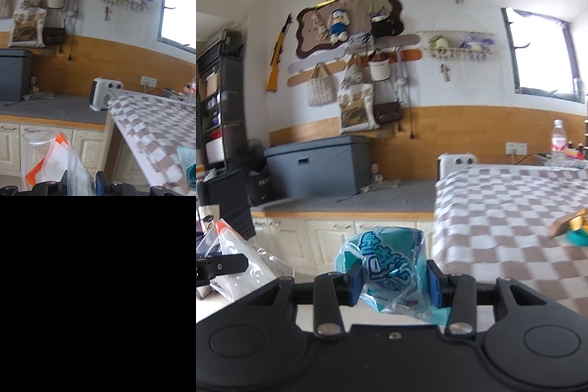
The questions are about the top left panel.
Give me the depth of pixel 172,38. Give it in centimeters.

Around 177.6 cm

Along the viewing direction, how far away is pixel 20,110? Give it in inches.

Around 43.6 in

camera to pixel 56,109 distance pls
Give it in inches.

Around 48.4 in

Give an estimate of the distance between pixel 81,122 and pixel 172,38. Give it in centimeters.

Around 136.1 cm

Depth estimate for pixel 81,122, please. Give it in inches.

Around 43.8 in

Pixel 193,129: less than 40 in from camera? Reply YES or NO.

YES

